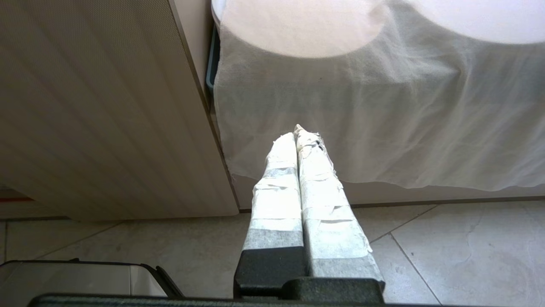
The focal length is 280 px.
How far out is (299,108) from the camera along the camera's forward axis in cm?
36.9

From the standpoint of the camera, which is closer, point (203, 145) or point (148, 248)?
point (203, 145)

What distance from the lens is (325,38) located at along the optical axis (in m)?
0.340

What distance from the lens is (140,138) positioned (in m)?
0.396

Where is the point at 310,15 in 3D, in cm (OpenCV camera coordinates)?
(5.0, -18.5, 36.3)

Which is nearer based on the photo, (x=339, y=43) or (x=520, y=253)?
(x=339, y=43)

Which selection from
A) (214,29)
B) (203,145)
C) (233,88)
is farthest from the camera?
(203,145)

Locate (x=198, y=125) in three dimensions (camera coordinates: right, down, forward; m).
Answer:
(-0.103, -0.040, 0.377)

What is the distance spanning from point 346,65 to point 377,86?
0.051m

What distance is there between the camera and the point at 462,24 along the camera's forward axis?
1.144ft

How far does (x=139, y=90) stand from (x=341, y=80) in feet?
0.798

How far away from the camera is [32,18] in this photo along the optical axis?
0.771ft

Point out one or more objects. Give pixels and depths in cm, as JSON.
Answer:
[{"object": "white cloth", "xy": [382, 120], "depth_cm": 38.9}]

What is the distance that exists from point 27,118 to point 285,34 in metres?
0.344

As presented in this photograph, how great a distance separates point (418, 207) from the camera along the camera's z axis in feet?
2.386

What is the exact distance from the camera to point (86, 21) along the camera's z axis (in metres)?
0.238

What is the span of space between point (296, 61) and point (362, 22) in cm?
12.0

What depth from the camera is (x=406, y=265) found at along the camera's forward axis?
2.142 ft
